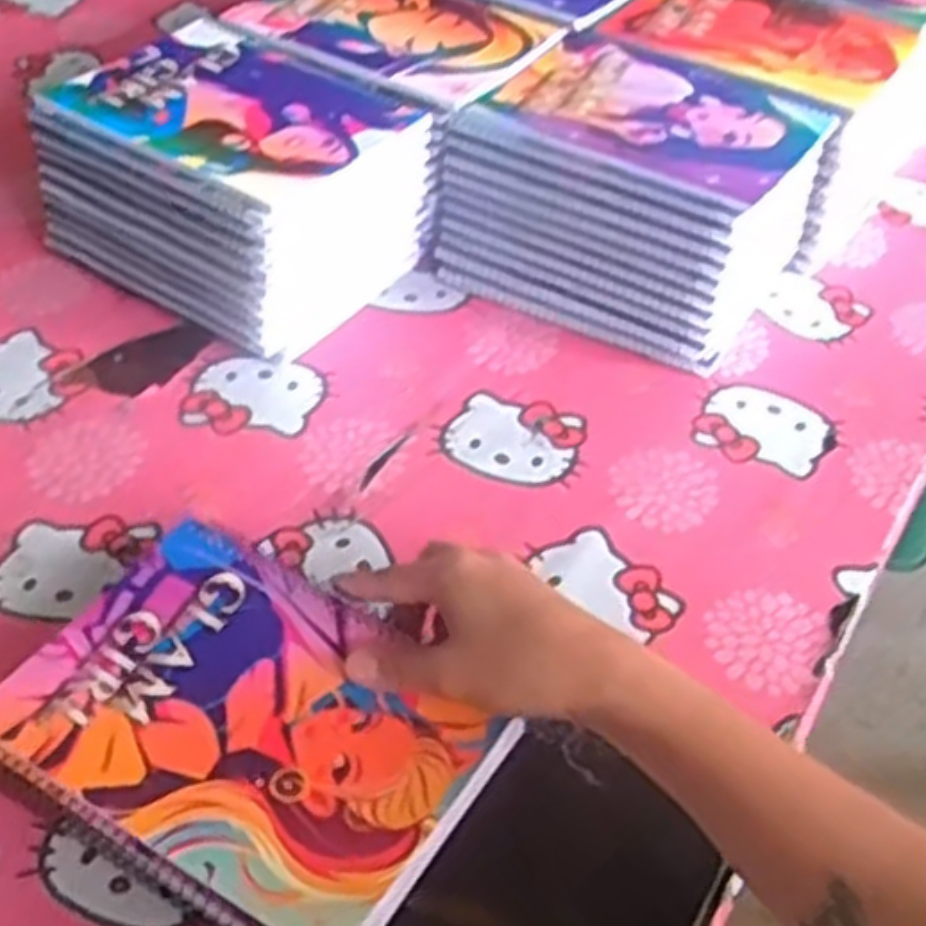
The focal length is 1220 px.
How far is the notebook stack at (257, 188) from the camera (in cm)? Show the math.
Endpoints: (31, 100), (418, 261)
True size ≈ 27.1 cm
Size in pixels = sqrt((418 - 31)^2 + (261 - 100)^2) = 419 px
Depth = focal length * true size / size in pixels = 1220 * 27.1 / 419 = 78.9 cm
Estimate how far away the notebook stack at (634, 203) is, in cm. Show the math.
Endpoints: (445, 125), (797, 251)
True size ≈ 24.8 cm
Size in pixels = sqrt((797 - 445)^2 + (251 - 125)^2) = 374 px
Depth = focal length * true size / size in pixels = 1220 * 24.8 / 374 = 80.9 cm
